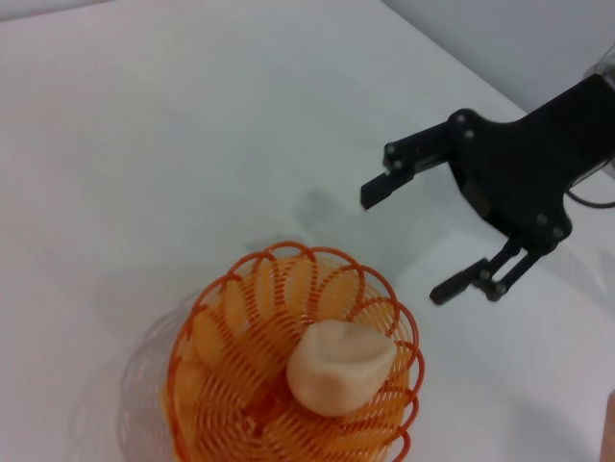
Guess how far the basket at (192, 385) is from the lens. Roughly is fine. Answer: The distance between the camera and the basket at (192, 385) comes out to 0.32 metres.
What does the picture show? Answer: A black robot gripper is over a white surface near an orange woven basket holding a pale, rounded object.
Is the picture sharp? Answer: No, it looks slightly soft and blurry.
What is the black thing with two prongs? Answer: It is a robot gripper.
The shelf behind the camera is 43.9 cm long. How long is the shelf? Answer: 43.9 cm
